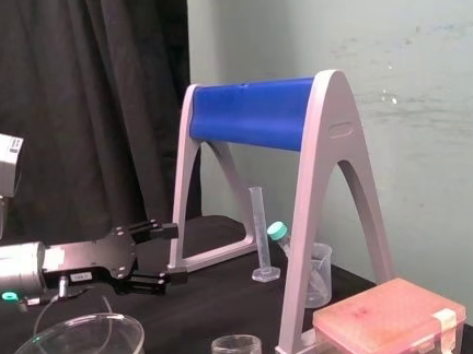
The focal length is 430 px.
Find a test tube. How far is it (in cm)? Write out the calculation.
Location: (265, 273)
Endpoints: (263, 201), (266, 280)
Span in pixels = √((266 − 263)² + (280 − 201)²) = 79 px
True span ≈ 11.4 cm
Depth = focal length × true span / span in pixels = 430 × 11.4 / 79 = 62.1 cm
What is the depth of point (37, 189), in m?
1.24
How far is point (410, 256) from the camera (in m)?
0.85
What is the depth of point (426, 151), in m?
0.75
